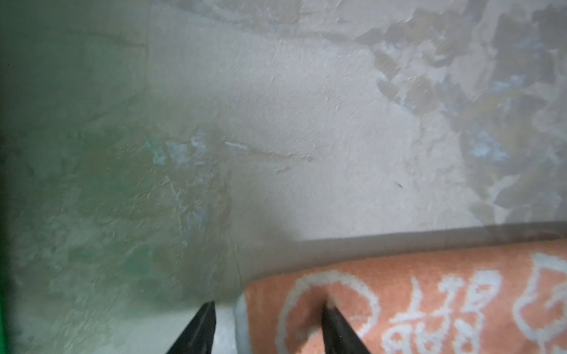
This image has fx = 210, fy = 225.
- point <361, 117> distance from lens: 11 cm
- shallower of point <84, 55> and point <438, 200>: point <84, 55>
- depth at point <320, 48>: 11 cm
